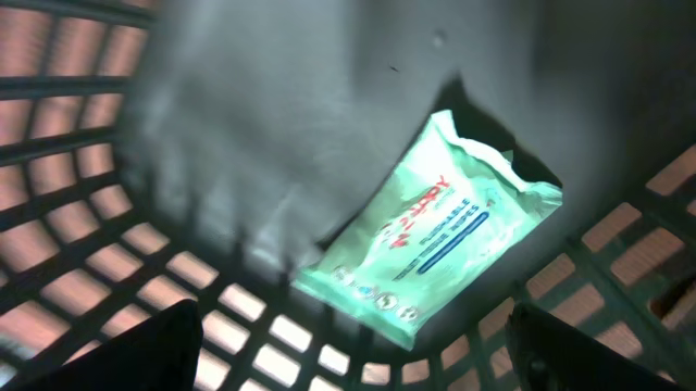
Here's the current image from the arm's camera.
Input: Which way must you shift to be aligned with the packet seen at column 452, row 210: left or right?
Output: right
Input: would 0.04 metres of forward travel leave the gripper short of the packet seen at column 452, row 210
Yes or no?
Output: yes
